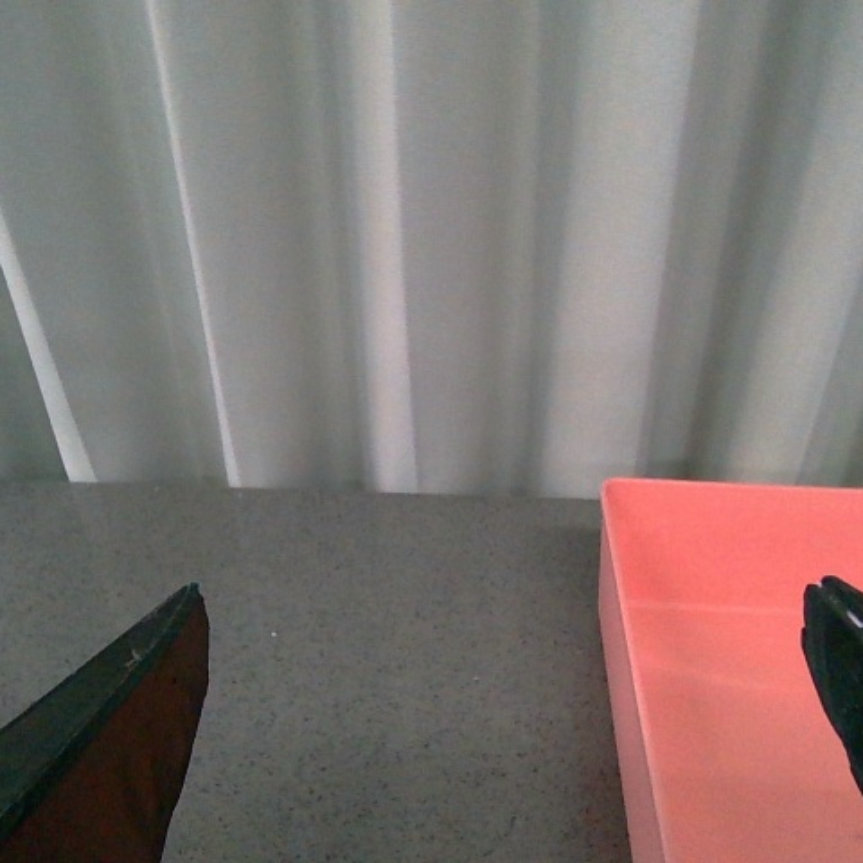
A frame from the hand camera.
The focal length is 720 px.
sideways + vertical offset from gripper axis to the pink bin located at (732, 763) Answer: Correction is 16.3 centimetres to the right and 29.3 centimetres down.
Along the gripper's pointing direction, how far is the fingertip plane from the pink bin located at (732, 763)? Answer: Looks like 18.3 centimetres.
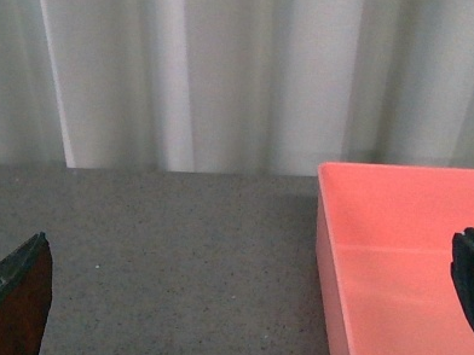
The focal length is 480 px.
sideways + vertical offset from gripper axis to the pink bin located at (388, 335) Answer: Correction is 15.5 centimetres to the right and 29.1 centimetres down.
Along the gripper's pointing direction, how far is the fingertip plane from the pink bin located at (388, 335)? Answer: Looks like 20.1 centimetres.
